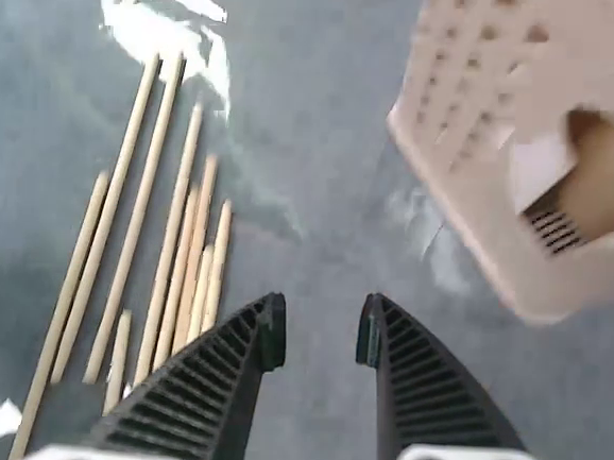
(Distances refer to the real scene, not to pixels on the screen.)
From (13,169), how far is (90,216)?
6.0cm

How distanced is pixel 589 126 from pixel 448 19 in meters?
0.063

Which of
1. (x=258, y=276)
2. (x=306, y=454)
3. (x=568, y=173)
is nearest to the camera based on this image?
(x=568, y=173)

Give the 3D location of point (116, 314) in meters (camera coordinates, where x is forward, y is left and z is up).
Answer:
(0.247, 0.097, -0.043)

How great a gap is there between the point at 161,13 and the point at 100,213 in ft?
0.476

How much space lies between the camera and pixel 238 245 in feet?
0.850

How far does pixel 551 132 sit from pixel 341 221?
130 mm

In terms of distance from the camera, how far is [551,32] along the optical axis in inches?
5.02

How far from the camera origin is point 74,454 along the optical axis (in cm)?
7.4

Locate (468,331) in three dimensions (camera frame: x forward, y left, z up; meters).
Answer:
(0.239, -0.081, -0.051)

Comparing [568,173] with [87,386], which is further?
[87,386]

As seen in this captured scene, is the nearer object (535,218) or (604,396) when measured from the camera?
(535,218)

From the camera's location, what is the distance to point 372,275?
0.823 ft

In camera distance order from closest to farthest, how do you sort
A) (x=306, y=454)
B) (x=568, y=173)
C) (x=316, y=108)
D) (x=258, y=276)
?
(x=568, y=173), (x=306, y=454), (x=258, y=276), (x=316, y=108)

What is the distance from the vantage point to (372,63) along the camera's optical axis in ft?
0.989

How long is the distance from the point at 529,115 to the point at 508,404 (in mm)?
142

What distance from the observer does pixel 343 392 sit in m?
0.231

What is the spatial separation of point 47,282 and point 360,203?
0.562ft

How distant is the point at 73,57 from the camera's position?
309 millimetres

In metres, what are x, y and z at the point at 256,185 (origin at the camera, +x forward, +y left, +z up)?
(0.272, 0.029, 0.025)

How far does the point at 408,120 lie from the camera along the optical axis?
0.807ft

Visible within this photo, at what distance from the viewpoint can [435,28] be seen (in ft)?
0.586

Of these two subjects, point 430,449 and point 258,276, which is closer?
point 430,449
